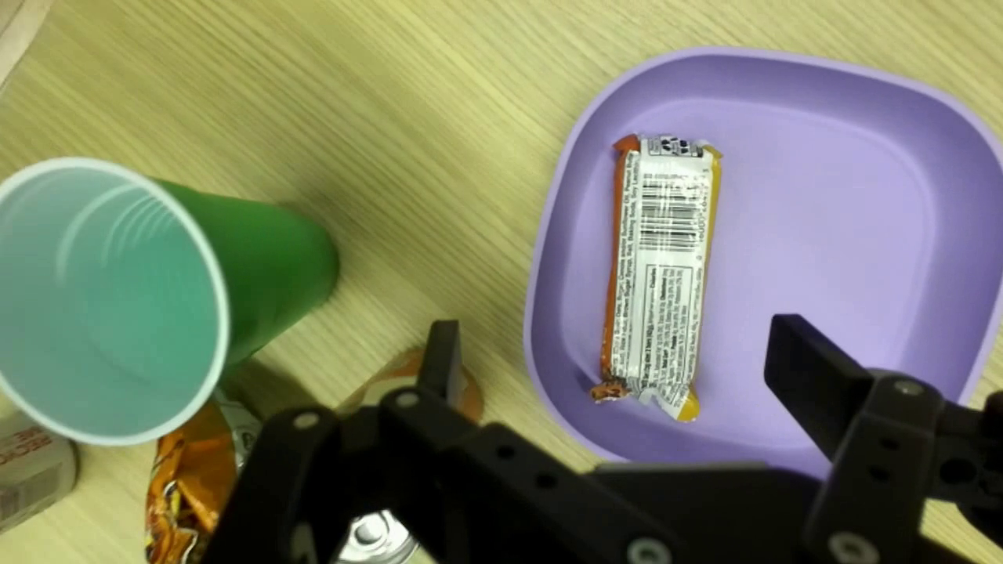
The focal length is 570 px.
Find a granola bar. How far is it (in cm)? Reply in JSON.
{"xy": [662, 274], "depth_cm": 24.1}
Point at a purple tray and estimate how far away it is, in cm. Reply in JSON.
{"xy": [831, 204], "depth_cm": 25.6}
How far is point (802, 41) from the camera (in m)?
0.249
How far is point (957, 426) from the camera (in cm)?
10.8
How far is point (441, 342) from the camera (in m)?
0.143
